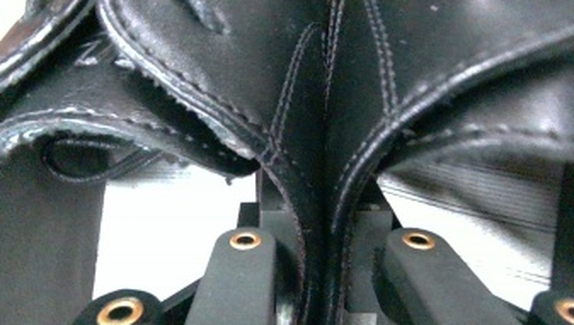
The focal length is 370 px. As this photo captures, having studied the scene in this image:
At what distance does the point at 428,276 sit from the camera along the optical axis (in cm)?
6.1

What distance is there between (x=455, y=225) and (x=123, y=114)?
14.2 centimetres

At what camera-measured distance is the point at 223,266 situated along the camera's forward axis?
2.56 inches

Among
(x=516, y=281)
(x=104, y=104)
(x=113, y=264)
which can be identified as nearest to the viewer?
(x=104, y=104)

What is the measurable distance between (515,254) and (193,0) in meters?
0.148

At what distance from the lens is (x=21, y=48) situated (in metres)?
0.076

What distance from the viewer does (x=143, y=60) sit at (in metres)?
0.068

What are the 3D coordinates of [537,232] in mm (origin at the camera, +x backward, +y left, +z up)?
(-144, -97, -27)

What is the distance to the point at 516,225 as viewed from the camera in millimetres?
151

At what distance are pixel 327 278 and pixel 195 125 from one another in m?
0.044

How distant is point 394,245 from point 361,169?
17 mm

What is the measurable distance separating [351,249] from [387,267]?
1.2cm

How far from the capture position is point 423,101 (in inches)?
2.73

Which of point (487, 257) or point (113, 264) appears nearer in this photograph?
point (487, 257)

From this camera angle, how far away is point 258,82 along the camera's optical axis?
3.13 inches

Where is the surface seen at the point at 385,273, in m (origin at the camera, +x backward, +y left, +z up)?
(-0.071, -0.019, -0.021)

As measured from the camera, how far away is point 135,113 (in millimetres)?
70

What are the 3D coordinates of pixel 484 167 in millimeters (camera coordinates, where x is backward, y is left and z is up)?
(-157, -83, -2)

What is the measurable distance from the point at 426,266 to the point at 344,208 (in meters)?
0.021

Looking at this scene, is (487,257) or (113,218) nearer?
(487,257)

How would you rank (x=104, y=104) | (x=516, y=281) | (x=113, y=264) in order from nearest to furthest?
(x=104, y=104), (x=516, y=281), (x=113, y=264)

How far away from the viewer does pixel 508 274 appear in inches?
5.69
